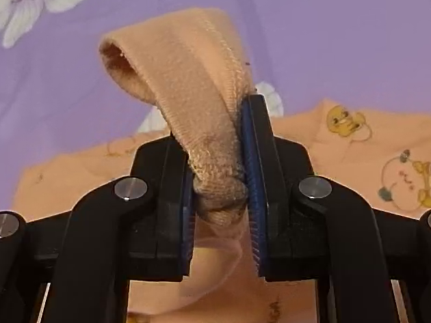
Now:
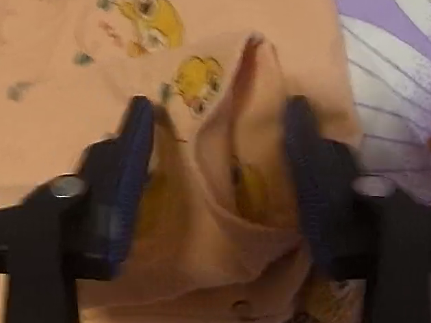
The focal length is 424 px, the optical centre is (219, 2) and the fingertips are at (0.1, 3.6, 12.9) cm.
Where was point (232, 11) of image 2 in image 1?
out of view
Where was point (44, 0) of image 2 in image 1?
[348, 139]
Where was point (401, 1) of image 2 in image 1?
out of view
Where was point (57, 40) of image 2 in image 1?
[363, 175]
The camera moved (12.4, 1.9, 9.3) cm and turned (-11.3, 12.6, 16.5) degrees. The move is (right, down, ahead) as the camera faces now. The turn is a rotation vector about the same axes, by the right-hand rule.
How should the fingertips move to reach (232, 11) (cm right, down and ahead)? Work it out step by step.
Same point in image 1: out of view, so can't triangulate
Estimated depth ≈ 14.5 cm
Right of the camera = (x − centre x) × depth ÷ focal length = (232 − 219) × 14.5 ÷ 424 = 0.4 cm
Down from the camera = (y − centre y) × depth ÷ focal length = (11 − 2) × 14.5 ÷ 424 = 0.3 cm
From the fingertips = (right, down, depth) − fingertips = (0.4, 0.3, 14.5) − (0.1, 3.6, 12.9) = (0.3, -3.3, 1.6) cm
Between the fingers? no
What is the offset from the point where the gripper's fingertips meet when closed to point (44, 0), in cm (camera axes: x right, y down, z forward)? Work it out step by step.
Same point in image 1: (348, 139)
Lens distortion: too large to triangulate
Estimated depth ≈ 18.8 cm
Right of the camera ≈ -8.2 cm
Down from the camera ≈ -0.1 cm
From the fingertips = (right, down, depth) − fingertips = (-8.2, -0.1, 18.8) − (0.1, 3.6, 12.9) = (-8.3, -3.7, 5.9) cm
Between the fingers? no
